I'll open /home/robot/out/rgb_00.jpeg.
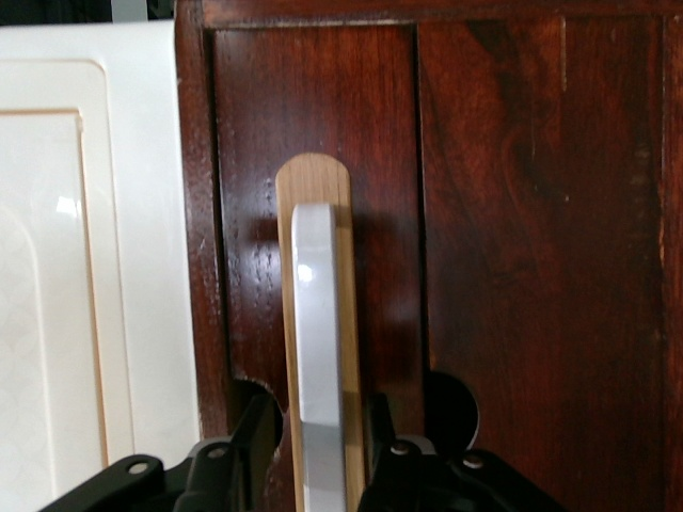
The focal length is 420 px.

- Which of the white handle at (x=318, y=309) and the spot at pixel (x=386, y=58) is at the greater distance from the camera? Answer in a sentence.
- The spot at pixel (x=386, y=58) lies farther out.
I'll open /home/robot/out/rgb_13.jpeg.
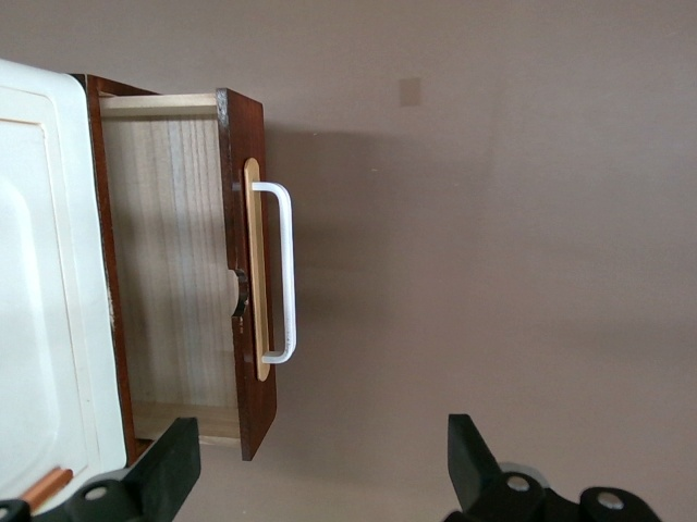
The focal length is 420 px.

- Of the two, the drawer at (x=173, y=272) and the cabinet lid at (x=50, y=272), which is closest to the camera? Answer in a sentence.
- That's the cabinet lid.
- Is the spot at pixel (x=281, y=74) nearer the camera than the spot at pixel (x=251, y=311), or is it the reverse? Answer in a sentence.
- That would be the spot at pixel (x=251, y=311).
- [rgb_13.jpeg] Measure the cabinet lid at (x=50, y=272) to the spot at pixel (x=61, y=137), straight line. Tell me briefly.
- Just about 9.8 centimetres.
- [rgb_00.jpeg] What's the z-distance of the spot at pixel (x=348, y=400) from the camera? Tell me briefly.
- Roughly 15.7 centimetres.
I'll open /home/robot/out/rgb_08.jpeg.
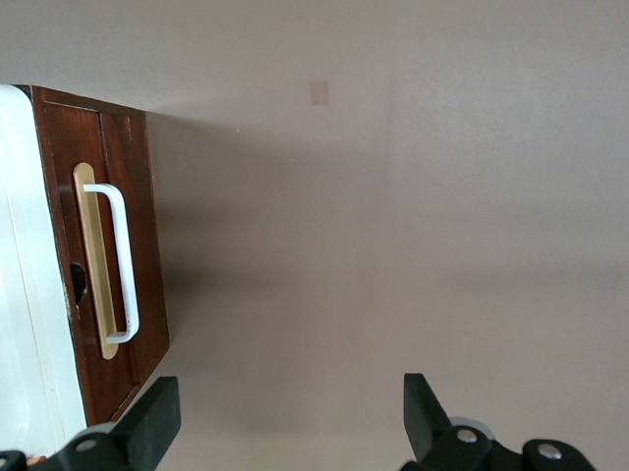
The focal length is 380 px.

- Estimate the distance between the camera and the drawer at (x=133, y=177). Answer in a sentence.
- The camera is 47.1 centimetres from the drawer at (x=133, y=177).
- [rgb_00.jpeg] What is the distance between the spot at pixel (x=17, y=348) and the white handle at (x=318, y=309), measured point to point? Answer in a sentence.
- It's about 13.2 centimetres.
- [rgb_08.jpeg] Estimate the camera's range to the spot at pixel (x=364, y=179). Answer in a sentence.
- It's about 52.6 centimetres away.
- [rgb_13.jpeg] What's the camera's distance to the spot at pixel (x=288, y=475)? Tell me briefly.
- Somewhere near 61.9 centimetres.
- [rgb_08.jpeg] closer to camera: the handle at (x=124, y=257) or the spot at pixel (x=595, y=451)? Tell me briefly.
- Looks like the handle at (x=124, y=257).
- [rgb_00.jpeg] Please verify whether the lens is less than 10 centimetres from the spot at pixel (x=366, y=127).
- No.
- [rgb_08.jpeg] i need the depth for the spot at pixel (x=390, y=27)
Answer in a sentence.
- I'd estimate 48.0 centimetres.
